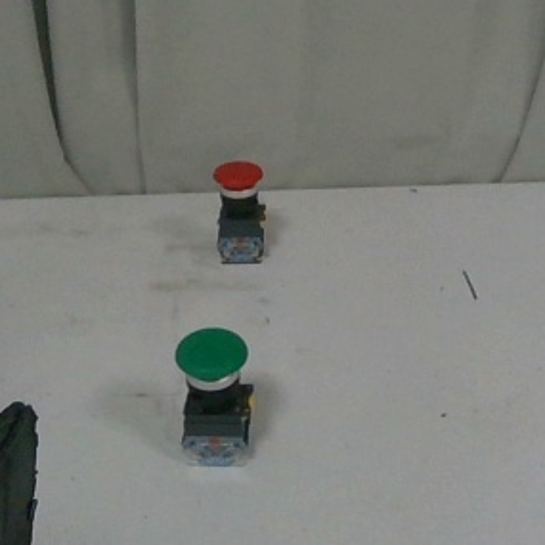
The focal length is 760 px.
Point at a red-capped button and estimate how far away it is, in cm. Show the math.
Pixel: (236, 176)
Edges: (215, 175), (262, 175)
Span in pixels = 262 - 215 = 47 px
True span ~ 3.6 cm
Distance = focal length * true span / span in pixels = 760 * 3.6 / 47 = 58.2 cm
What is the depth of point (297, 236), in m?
0.641
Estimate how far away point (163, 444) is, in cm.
44.7
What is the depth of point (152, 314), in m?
0.554
